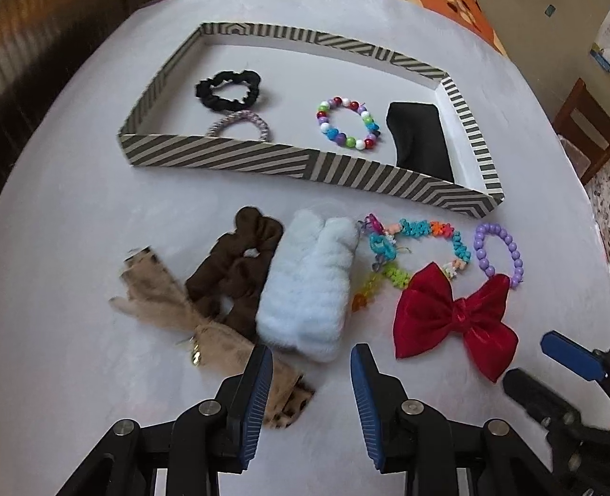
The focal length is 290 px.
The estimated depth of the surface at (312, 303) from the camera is 0.144 m.
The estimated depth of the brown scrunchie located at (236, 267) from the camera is 0.162 m.
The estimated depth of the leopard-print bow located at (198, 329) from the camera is 0.144 m.
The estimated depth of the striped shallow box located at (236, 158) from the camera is 0.201 m.
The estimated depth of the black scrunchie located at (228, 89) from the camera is 0.259 m.
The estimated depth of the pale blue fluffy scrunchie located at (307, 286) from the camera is 0.148 m.
